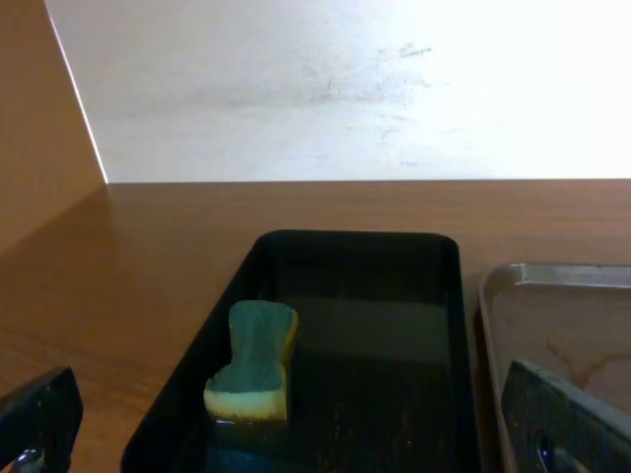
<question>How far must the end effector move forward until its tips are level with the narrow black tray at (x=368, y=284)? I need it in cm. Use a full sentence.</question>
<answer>Measured along the approach axis, the fingertips are short of the narrow black tray at (x=368, y=284) by 27.4 cm.</answer>
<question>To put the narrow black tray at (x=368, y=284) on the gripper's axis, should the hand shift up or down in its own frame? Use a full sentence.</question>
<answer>To aim directly at the narrow black tray at (x=368, y=284), the end effector must shift, in its own frame, down.</answer>
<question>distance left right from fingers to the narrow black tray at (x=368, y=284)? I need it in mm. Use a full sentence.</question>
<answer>In the left-right direction, the narrow black tray at (x=368, y=284) is displaced from the claw by 69 mm right.</answer>
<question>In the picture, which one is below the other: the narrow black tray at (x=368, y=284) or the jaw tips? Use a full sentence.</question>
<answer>In the picture, the jaw tips are below the narrow black tray at (x=368, y=284).</answer>
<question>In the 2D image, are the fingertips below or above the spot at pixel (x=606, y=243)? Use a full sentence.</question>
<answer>In the 2D image, the fingertips are below the spot at pixel (x=606, y=243).</answer>
